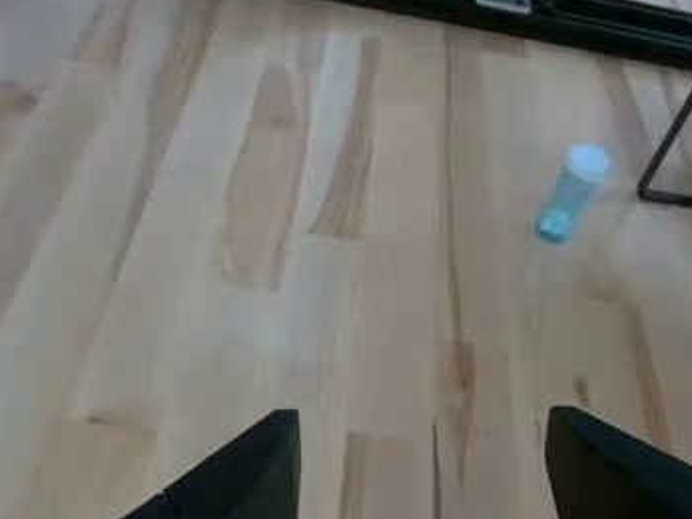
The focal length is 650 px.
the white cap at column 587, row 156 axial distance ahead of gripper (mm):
300
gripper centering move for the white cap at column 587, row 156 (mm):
right by 113 and up by 21
